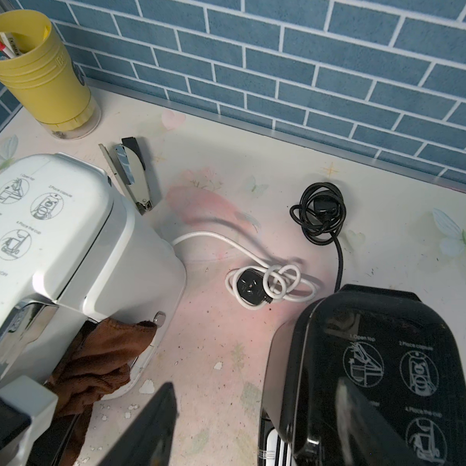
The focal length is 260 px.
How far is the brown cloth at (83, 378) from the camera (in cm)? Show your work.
Real span ≈ 5.4 cm
Opposite edges: (59, 362), (106, 394)
Apparent span = √((106 − 59)² + (394 − 362)²) = 57 px
Depth = focal length × real span ÷ apparent span = 260 × 5.4 ÷ 57 = 24.6 cm
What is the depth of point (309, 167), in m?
0.510
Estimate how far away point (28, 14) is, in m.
0.421
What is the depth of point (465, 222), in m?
0.468
